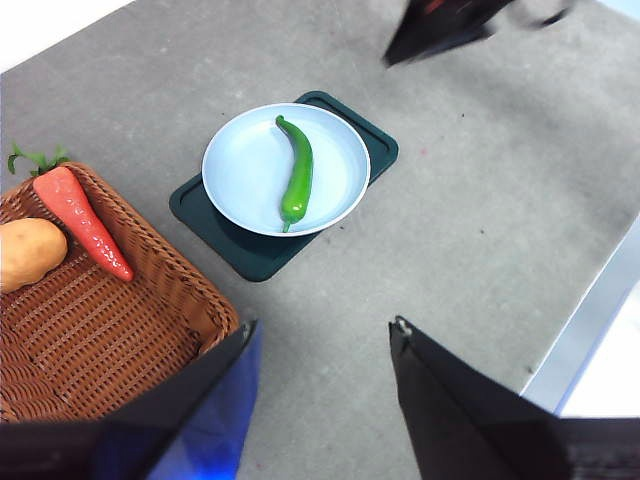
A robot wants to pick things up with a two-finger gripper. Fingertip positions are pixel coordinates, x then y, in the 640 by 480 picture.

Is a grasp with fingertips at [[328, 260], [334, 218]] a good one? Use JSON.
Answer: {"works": false, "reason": "finger_hits_object"}

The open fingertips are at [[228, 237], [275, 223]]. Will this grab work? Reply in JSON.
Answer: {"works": false, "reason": "slips"}

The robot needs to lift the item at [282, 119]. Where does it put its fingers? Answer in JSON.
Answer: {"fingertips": [[247, 248], [264, 212]]}

